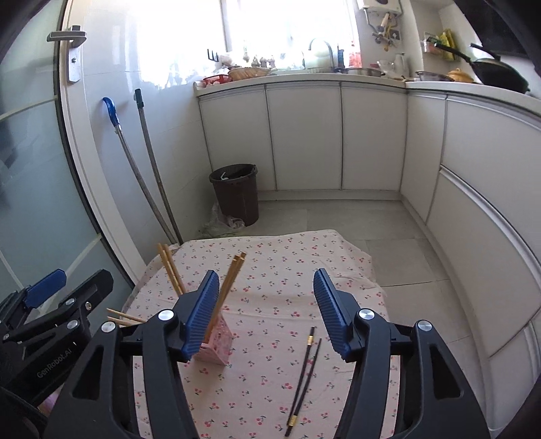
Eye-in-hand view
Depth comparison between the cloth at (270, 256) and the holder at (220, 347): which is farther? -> The cloth
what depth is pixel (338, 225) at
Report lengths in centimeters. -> Approx. 105.8 centimeters
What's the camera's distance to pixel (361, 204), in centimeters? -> Approx. 120.4 centimeters
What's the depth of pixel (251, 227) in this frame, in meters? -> Approx. 1.133 meters
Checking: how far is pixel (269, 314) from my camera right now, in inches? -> Approx. 15.7 inches
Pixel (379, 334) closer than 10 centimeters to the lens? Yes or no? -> Yes
